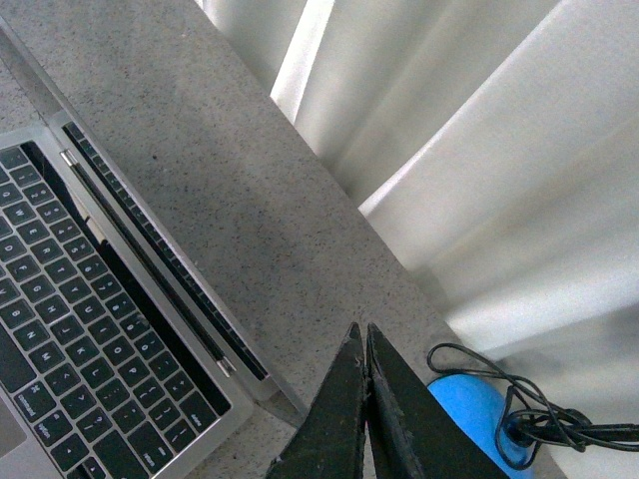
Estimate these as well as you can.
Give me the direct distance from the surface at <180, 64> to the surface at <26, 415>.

The distance is about 35.8 centimeters.

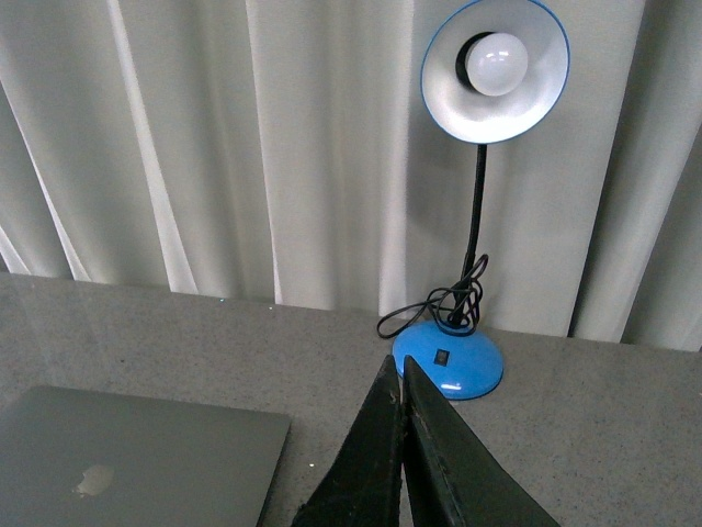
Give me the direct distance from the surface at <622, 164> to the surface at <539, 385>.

The distance is about 27.4 centimeters.

